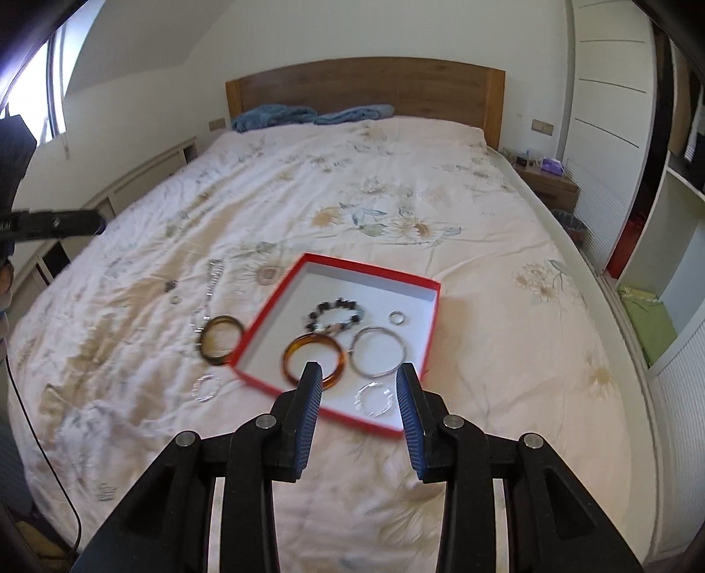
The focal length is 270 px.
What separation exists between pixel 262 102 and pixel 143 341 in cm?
182.9

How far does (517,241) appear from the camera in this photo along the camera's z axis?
1.553 ft

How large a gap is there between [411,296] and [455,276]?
0.269ft

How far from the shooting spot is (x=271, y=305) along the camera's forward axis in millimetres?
345

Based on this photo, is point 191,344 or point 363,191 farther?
point 363,191

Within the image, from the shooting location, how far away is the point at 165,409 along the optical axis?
0.892 ft

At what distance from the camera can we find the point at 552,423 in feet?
0.735

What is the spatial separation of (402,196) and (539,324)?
0.452 meters

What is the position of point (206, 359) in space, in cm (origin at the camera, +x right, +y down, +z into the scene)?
(-21.0, 8.0, 32.8)

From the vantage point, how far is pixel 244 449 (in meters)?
0.063

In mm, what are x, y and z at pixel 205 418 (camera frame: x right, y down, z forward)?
(-185, 141, 267)

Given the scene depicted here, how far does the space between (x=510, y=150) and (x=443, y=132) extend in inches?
27.65

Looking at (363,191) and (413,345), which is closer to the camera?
(413,345)

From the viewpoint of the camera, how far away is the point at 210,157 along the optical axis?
3.861ft

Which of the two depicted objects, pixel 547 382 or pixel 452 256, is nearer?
pixel 547 382

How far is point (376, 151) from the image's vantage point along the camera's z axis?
37.48 inches

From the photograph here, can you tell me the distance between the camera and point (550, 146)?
130.3 centimetres

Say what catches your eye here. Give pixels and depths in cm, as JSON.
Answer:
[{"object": "red box", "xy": [290, 323], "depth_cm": 35.8}]
